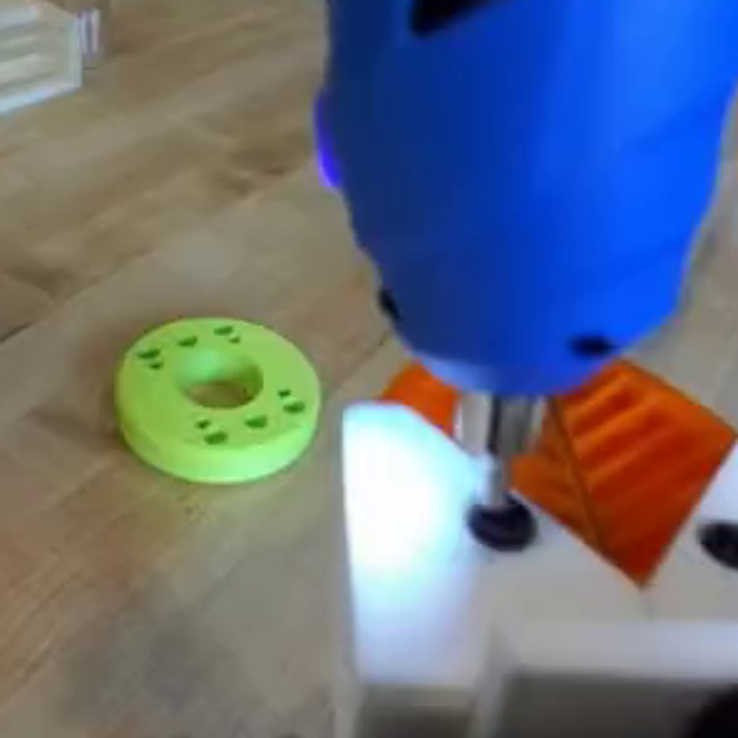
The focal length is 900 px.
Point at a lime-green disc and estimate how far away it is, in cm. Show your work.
Pixel: (217, 383)
Edge pixels: (118, 401), (319, 401)
Size in the image = 319 − 118 = 201 px
Physical size ≈ 8.4 cm
Depth = focal length × physical size / size in the image = 900 × 8.4 / 201 = 37.6 cm
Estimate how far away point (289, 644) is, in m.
0.315
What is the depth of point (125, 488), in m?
0.361
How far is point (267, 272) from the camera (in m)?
0.494
